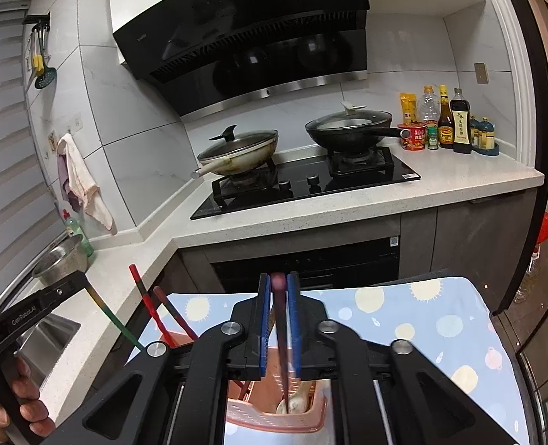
[request] What's the 3D distance point column 169, row 115 to point column 156, row 266?
(A) 7732mm
(B) 749mm
(C) 3552mm
(D) 1631mm
[reply] B
[request] Need to know the nearer one: point column 156, row 266 or point column 95, row 223.
(A) point column 95, row 223
(B) point column 156, row 266
[reply] B
[request] How much distance lies between point column 358, row 115 and point column 409, row 270, point to point?
(A) 540mm
(B) 1180mm
(C) 798mm
[reply] A
[request] Looking at this photo, what's the depth of point column 88, row 276?
(A) 310mm
(B) 154mm
(C) 77mm
(D) 622mm
[reply] D
[request] Tell me how far into the scene point column 409, row 270 sits, measured from the camera.
(A) 2843mm
(B) 673mm
(C) 1383mm
[reply] B
[request] Now find how far point column 95, row 223 is from point column 88, row 276.
(A) 444mm
(B) 222mm
[reply] B
